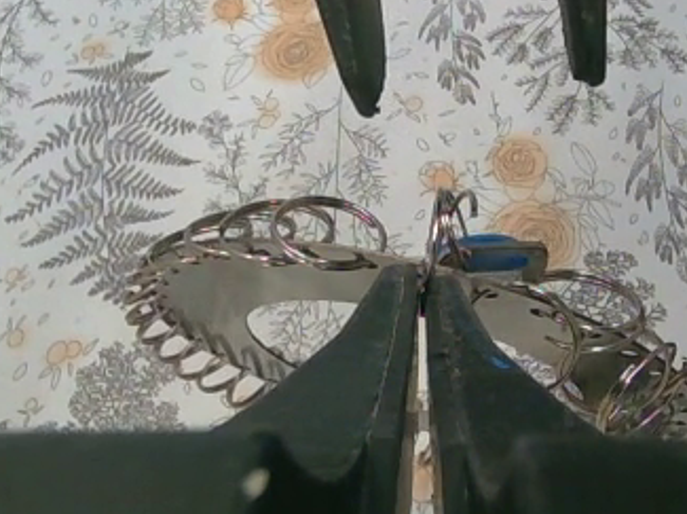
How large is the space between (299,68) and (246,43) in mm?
38

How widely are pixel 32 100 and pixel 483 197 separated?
0.853 ft

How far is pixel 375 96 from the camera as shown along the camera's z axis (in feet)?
0.429

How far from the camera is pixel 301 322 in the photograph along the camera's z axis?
0.380 m

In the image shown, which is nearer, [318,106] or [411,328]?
[411,328]

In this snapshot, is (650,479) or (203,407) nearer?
(650,479)

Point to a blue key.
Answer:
(499, 250)

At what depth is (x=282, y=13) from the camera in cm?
46.7

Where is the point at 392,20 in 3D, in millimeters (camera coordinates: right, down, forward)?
(27, -130, 448)

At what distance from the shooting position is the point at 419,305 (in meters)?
0.132

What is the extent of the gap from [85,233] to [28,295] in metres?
0.039

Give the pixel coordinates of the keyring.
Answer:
(246, 309)

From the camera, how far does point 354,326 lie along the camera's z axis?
11.5 cm

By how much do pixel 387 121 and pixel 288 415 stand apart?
346 mm

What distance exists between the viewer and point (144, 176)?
0.434 meters

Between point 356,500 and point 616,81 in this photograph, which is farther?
point 616,81

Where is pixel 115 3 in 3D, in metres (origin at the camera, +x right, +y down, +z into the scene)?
(-0.135, -0.151, 0.497)

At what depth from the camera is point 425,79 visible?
0.425 m

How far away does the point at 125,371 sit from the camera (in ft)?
1.268
